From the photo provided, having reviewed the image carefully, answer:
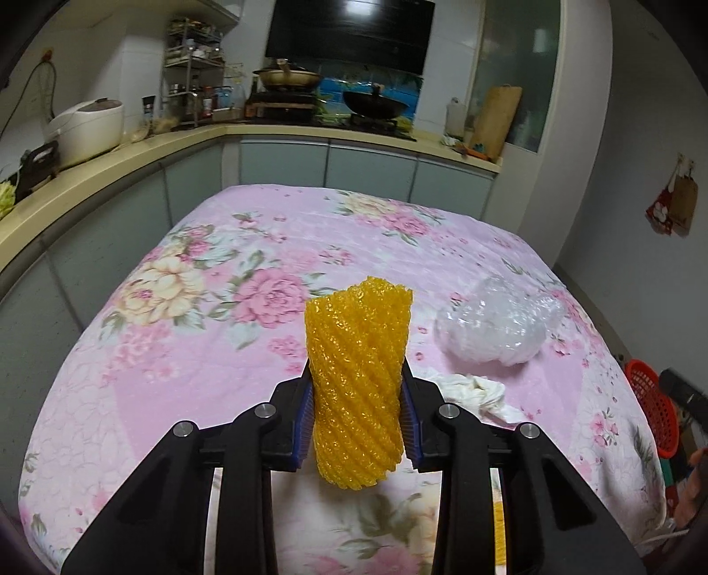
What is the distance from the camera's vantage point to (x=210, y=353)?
0.194m

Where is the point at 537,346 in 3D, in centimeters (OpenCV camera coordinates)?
(16.6, 4.8, 20.3)

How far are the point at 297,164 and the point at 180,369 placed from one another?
39.32 inches

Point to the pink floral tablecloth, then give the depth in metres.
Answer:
(199, 363), 0.184 metres

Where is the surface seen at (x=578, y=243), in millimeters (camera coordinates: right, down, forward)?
(1980, -446, 1776)

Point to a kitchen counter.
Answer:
(133, 151)

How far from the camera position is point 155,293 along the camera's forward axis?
0.228 m

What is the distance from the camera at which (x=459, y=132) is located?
4.221 ft

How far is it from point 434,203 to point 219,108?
119.7cm

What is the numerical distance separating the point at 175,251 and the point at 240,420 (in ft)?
0.973

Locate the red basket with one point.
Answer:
(655, 412)

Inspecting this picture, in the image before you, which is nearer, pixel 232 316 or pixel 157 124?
pixel 232 316

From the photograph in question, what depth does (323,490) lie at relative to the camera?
0.425 feet

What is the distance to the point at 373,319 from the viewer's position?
0.294ft

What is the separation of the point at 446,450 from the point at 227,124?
1.319 m

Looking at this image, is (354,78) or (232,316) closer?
(232,316)

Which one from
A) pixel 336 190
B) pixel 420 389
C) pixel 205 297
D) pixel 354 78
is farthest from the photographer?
pixel 354 78

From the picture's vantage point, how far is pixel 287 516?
11.3cm

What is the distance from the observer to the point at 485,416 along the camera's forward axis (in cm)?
18.2

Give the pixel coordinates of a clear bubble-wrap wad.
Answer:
(496, 327)

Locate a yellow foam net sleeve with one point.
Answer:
[359,376]

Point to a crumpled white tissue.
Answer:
(478, 392)

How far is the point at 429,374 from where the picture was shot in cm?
21.0
